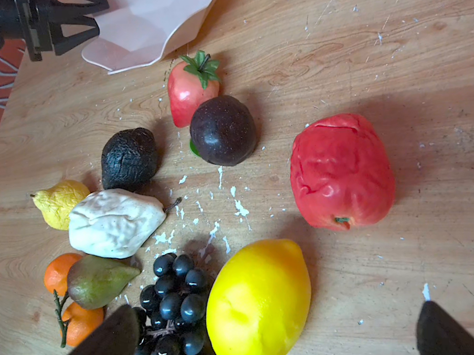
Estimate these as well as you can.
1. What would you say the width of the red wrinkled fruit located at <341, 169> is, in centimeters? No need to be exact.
It's about 6 centimeters across.
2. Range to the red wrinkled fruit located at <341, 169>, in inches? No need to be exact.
It's roughly 7 inches from the lens.
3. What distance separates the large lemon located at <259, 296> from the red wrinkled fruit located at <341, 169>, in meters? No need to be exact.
Approximately 0.09 meters.
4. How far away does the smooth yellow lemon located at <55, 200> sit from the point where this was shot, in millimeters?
Close to 376 millimeters.
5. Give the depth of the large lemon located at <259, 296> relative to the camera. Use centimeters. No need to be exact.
The large lemon located at <259, 296> sits about 20 centimeters away.
